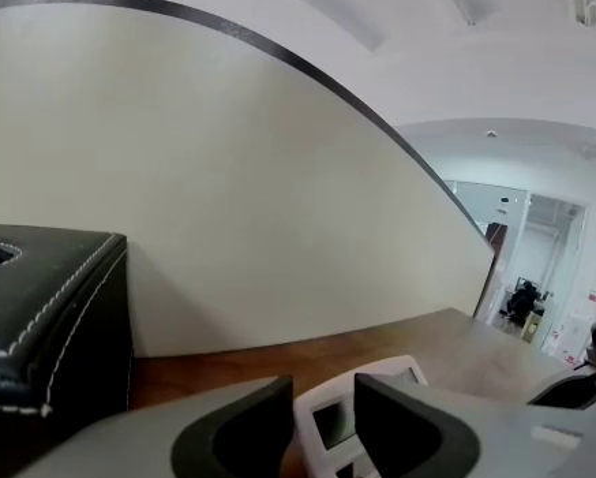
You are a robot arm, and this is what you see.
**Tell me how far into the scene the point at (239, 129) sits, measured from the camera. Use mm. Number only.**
150

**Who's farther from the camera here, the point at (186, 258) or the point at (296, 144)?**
point at (296, 144)

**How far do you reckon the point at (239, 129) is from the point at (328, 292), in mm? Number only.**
179

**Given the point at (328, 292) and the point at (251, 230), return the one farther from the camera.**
point at (328, 292)

